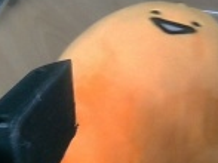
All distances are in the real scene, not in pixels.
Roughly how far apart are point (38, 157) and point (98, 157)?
89 millimetres

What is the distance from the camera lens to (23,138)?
2.82 inches

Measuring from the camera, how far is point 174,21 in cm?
19.0

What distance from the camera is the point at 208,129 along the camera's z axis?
0.535 ft

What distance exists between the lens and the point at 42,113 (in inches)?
3.19

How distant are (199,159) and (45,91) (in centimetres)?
10.5

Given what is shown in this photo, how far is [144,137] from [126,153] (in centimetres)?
1.2

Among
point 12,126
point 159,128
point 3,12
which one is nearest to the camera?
point 12,126

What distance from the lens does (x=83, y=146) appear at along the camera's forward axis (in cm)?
16.9

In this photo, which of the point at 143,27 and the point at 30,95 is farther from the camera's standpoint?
the point at 143,27

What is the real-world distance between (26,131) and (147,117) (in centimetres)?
9.8

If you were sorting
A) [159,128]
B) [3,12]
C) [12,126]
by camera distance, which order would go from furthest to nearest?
[3,12]
[159,128]
[12,126]

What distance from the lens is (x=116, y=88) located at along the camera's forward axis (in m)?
0.173

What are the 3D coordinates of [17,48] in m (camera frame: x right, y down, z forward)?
(-0.054, -0.020, 0.202)

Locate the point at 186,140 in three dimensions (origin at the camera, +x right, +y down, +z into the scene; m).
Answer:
(0.039, 0.030, 0.160)

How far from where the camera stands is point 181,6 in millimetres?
205

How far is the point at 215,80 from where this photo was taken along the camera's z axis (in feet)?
0.559

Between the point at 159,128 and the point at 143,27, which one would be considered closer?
the point at 159,128

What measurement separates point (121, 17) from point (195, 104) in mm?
74

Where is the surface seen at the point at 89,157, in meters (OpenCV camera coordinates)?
(-0.009, 0.038, 0.166)

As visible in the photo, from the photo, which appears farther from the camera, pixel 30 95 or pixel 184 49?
pixel 184 49

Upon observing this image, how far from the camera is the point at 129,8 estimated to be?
21.1 cm

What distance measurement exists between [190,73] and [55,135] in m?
0.100
